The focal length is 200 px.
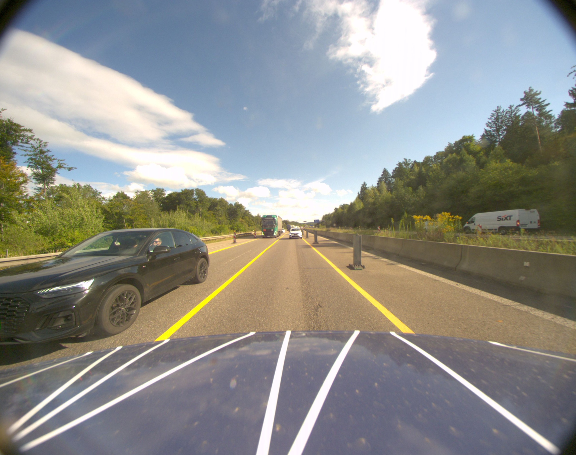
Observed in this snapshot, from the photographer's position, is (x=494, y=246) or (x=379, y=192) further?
(x=379, y=192)

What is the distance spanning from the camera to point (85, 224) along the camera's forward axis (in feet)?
90.3

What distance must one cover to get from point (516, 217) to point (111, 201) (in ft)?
231

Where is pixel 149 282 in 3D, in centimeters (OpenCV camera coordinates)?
(-262, 99, 380)

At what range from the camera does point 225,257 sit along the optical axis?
39.9 ft

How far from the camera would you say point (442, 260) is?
23.6 feet

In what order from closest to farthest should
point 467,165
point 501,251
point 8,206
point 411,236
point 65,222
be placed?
point 501,251
point 411,236
point 65,222
point 8,206
point 467,165

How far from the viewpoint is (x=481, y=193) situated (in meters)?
27.0

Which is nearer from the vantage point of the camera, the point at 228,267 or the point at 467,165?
the point at 228,267

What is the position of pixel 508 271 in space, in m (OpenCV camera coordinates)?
(5.46, 1.03, 5.05)

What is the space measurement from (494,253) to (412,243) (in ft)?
11.8

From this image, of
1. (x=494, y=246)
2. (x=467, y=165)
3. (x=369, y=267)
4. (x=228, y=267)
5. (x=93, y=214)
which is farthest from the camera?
(x=467, y=165)

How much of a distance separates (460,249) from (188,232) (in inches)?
1712

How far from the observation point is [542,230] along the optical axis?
71.5 feet

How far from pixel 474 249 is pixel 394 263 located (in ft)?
8.79

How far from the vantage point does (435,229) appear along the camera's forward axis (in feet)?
30.5

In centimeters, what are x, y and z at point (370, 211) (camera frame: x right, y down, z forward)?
(2902, -640, 7242)

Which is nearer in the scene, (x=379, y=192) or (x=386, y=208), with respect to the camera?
(x=386, y=208)

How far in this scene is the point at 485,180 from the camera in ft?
89.4

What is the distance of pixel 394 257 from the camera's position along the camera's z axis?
10353 millimetres

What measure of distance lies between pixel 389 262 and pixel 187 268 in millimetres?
7966

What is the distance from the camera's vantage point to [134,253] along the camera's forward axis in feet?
16.5

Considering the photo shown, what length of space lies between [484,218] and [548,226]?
5.94 meters
